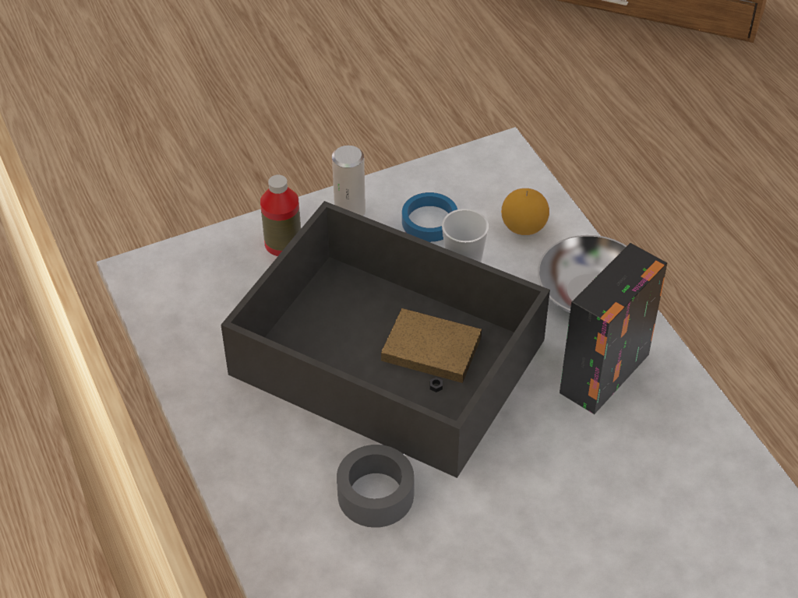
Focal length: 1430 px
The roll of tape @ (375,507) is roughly 11 centimeters across.
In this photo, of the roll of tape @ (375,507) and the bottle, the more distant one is the bottle.
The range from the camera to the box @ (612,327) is 202 centimeters.
